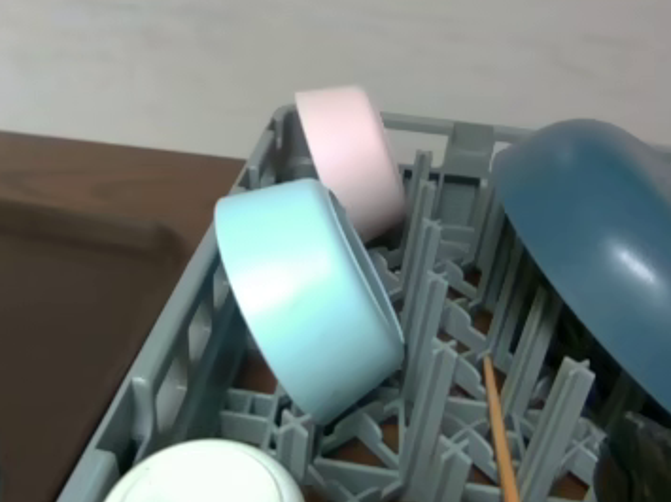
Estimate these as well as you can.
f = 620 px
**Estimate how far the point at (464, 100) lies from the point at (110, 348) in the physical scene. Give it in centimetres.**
39 cm

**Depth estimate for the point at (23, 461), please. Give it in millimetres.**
280 mm

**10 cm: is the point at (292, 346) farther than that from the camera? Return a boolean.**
True

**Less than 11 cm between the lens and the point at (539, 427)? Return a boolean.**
False

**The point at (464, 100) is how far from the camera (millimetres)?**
583 mm

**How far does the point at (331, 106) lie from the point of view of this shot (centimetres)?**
41 cm

